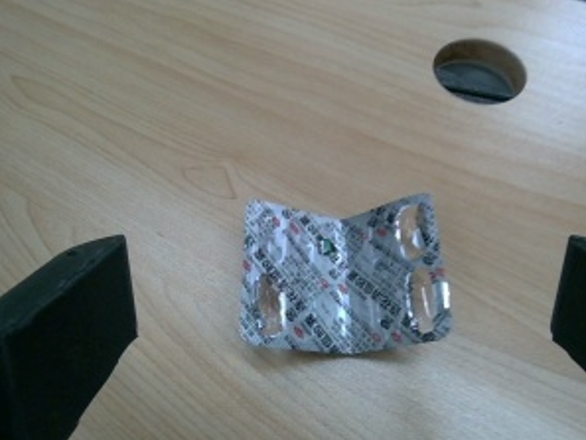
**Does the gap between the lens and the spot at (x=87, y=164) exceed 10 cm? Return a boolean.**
true

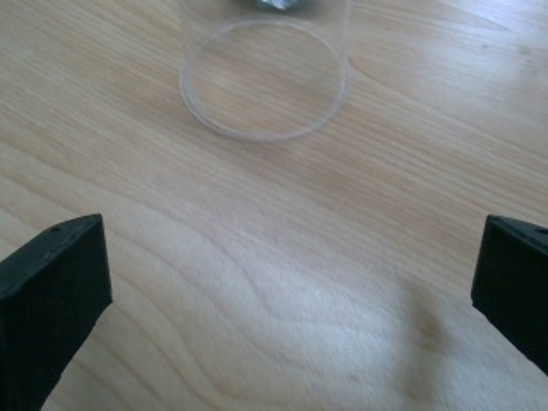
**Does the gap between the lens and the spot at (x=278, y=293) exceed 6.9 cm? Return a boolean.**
true

